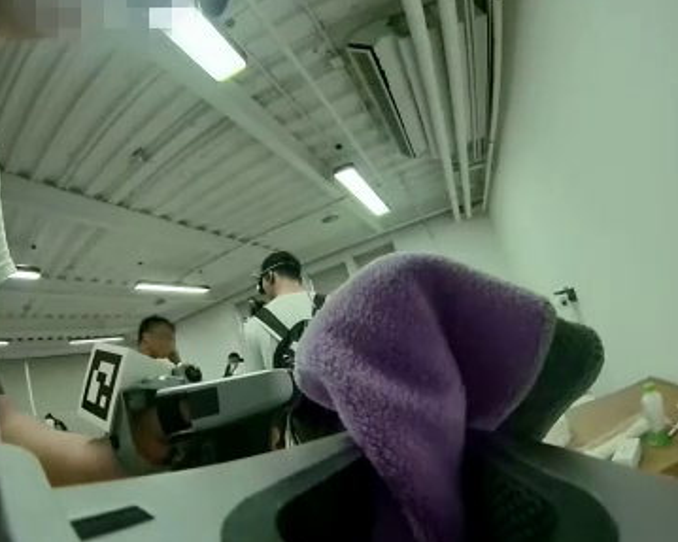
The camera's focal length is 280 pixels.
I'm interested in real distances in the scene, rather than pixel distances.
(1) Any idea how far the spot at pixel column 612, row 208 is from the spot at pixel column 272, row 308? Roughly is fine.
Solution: Around 1.5m.
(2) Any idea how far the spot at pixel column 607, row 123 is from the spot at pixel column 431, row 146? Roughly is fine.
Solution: Around 1.7m.
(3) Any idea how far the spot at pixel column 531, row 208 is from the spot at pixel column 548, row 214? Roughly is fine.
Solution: Around 0.3m.
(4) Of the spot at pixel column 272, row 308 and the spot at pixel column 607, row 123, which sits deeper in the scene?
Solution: The spot at pixel column 272, row 308.
